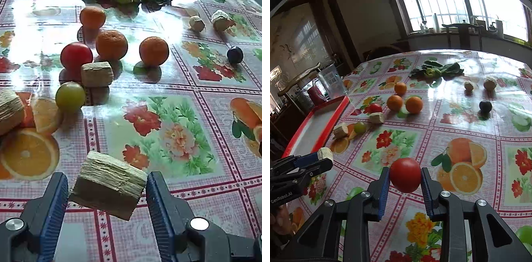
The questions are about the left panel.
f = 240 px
Q1. Does the green fruit at 71,96 fit in 4 cm of space side to side? True or false?
A1. true

Q2. Work out whether the green fruit at 71,96 or the dark plum at 234,54 is the more distant one.
A2. dark plum

